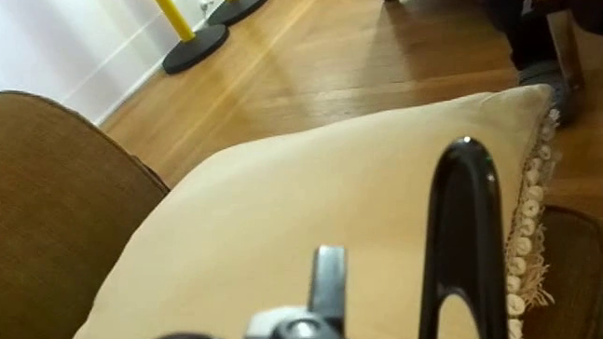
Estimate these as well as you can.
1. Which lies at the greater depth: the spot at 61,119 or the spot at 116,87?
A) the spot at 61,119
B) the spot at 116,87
B
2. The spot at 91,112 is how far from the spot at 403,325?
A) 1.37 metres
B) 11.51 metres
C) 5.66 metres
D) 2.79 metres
D
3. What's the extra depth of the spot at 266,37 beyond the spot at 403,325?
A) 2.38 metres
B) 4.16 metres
A
